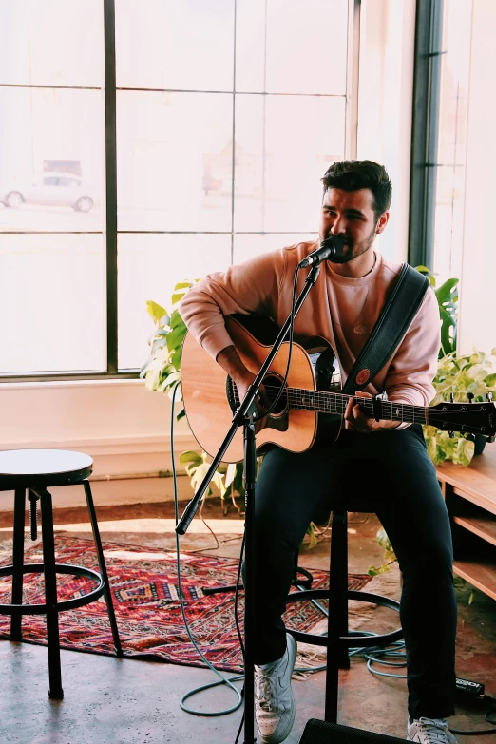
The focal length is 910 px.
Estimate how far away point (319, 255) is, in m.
2.027
